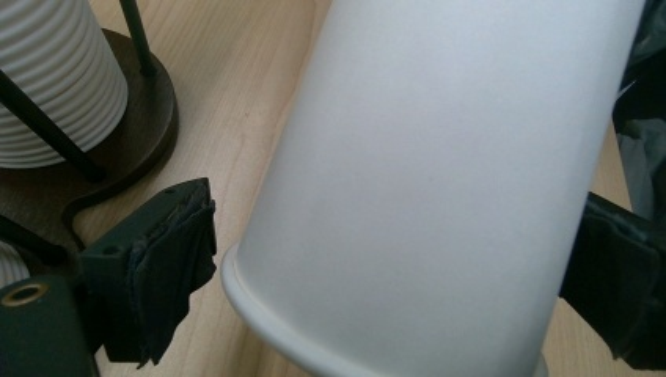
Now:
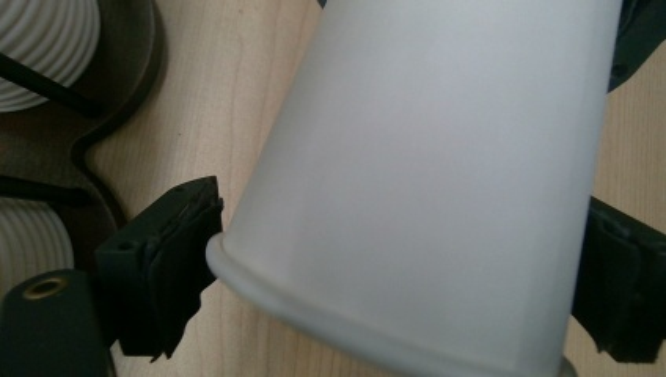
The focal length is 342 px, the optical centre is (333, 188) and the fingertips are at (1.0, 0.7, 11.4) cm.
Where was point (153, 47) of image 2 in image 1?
[166, 132]
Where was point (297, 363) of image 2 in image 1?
out of view
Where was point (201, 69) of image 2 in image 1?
[204, 155]
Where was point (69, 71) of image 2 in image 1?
[89, 139]
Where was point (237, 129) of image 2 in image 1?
[227, 210]
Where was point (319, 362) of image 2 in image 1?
out of view
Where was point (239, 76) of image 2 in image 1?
[237, 164]
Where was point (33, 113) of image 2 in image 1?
[40, 172]
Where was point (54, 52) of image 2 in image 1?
[84, 120]
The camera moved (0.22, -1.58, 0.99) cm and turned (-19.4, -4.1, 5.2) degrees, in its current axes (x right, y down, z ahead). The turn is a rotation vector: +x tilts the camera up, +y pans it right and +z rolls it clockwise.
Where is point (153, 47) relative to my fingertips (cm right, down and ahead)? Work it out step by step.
Match in image 1: (166, 132)
Lens distortion: small
Without the rotation = (166, 132) rotated by (19.4, 4.1, -5.2) degrees = (168, 22)
Disparity in y = 22 − 47 = -25 px
Pixels from centre = 22 − 188 = -166 px
Depth = (focal length × move down − pixels from centre × move ahead) ÷ disparity = (342 × (-1.58) − (-166) × 0.99) ÷ (-25) = (-540.36 − (-164.34)) ÷ (-25) = -376.02 ÷ (-25) = 15.0 cm
Right of the camera = (x − centre x) × depth ÷ focal length = (153 − 333) × 15.0 ÷ 342 = -7.9 cm
Down from the camera = (y − centre y) × depth ÷ focal length = (47 − 188) × 15.0 ÷ 342 = -6.2 cm
From the fingertips = (right, down, depth) − fingertips = (-7.9, -6.2, 15.0) − (1.0, 0.7, 11.4) = (-8.9, -6.9, 3.6) cm
Between the fingers? no
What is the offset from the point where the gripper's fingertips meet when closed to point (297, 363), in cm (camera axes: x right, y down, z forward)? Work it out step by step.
Match in image 1: out of view, so can't triangulate
Depth ≈ 15.2 cm
Right of the camera = (x − centre x) × depth ÷ focal length = (297 − 333) × 15.2 ÷ 342 = -1.6 cm
Down from the camera = (y − centre y) × depth ÷ focal length = (363 − 188) × 15.2 ÷ 342 = 7.8 cm
From the fingertips = (right, down, depth) − fingertips = (-1.6, 7.8, 15.2) − (1.0, 0.7, 11.4) = (-2.6, 7.1, 3.8) cm
Between the fingers? no
